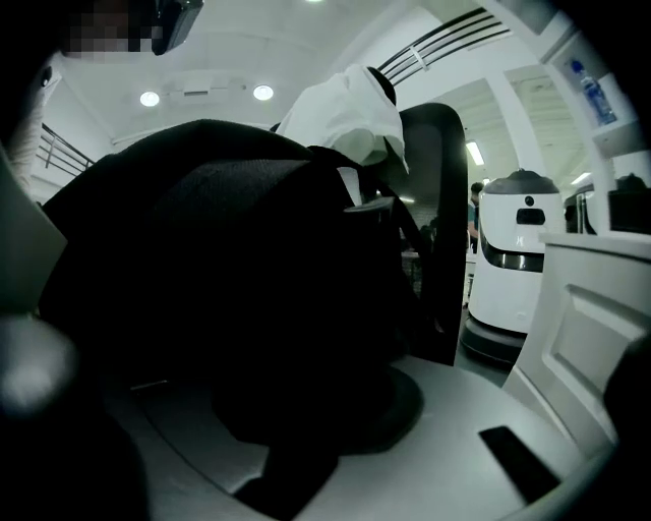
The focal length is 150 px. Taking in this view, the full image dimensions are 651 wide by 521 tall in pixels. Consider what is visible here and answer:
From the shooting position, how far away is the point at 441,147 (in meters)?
0.167

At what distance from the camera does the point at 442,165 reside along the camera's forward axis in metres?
0.169
